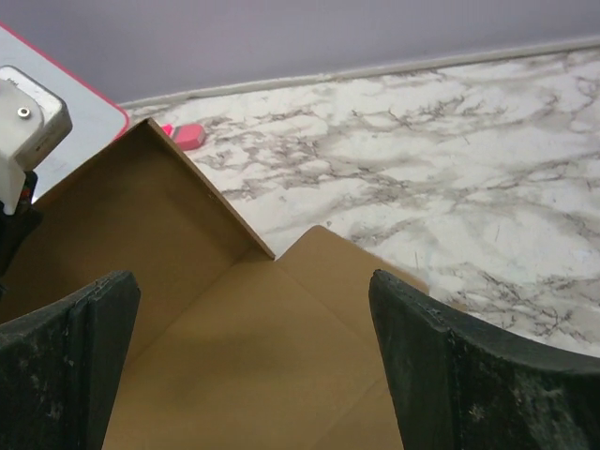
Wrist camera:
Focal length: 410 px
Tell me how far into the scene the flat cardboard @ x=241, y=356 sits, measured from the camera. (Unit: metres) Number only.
0.386
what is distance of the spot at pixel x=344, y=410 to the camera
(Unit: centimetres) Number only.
33.6
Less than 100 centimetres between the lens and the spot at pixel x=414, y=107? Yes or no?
Yes
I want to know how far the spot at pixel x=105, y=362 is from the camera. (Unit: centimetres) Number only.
11.5
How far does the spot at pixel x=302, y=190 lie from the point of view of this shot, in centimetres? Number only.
53.5
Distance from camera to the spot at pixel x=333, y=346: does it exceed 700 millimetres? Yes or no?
No
